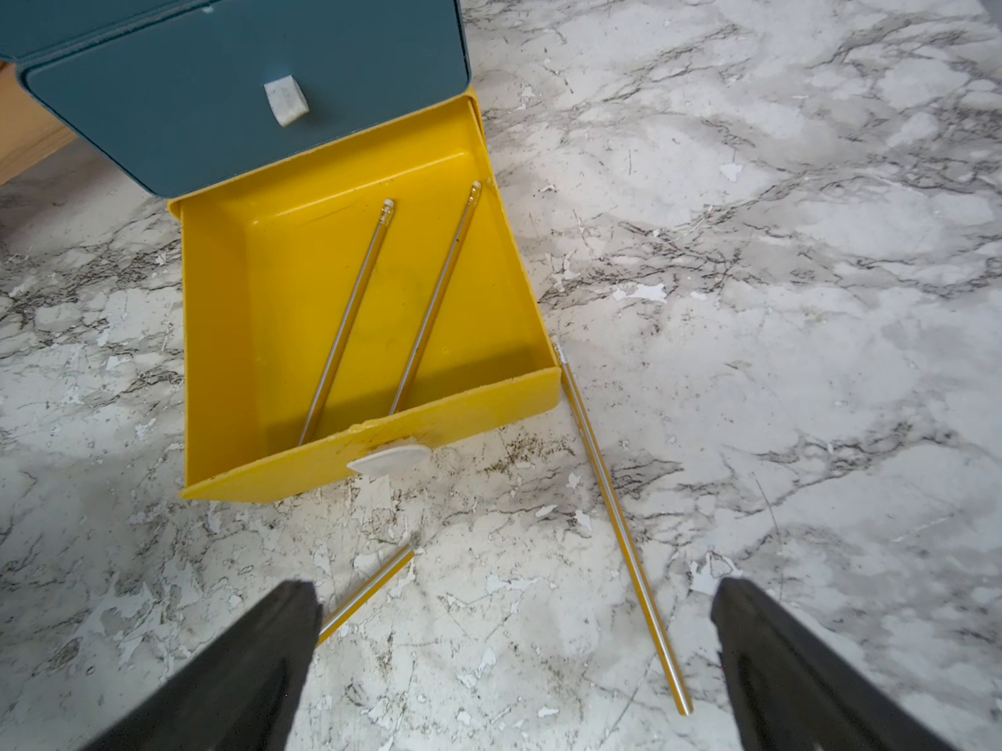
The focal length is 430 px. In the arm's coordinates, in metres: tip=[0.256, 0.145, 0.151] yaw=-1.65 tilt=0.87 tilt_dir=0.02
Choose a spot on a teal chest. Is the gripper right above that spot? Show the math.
Teal chest: pixel (203, 113)
Spot straight below the gripper: (537, 582)
Gap right in the image ≈ -0.152 m
Gap up in the image ≈ 0.194 m
Image right, in the arm's axes = (cos(yaw), sin(yaw)) = (cos(-1.65), sin(-1.65)) = (-0.079, -0.997)
Image up, in the arm's axes = (-sin(yaw), cos(yaw)) = (0.997, -0.079)
Move = gap right × image right + gap up × image up = -0.152 × (-0.079, -0.997) + 0.194 × (0.997, -0.079) = (0.205, 0.136) m
Target = tip + move = (0.256, 0.145) + (0.205, 0.136) = (0.461, 0.281) m
Length of the move = √(0.205² + 0.136²) = 0.246 m
Lined up (within 0.02 m)? 0.246 ≥ 0.02, so no
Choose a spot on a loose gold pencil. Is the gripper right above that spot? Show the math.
Loose gold pencil: pixel (623, 527)
Spot straight below the gripper: (537, 582)
Gap right in the image ≈ 0.045 m
Gap up in the image ≈ 0.025 m
Image right, in the arm's axes = (cos(yaw), sin(yaw)) = (cos(-1.65), sin(-1.65)) = (-0.079, -0.997)
Image up, in the arm's axes = (-sin(yaw), cos(yaw)) = (0.997, -0.079)
Move = gap right × image right + gap up × image up = 0.045 × (-0.079, -0.997) + 0.025 × (0.997, -0.079) = (0.021, -0.047) m
Target = tip + move = (0.256, 0.145) + (0.021, -0.047) = (0.277, 0.098) m
Length of the move = √(0.021² + (-0.047)²) = 0.051 m
Lined up (within 0.02 m)? 0.051 ≥ 0.02, so no
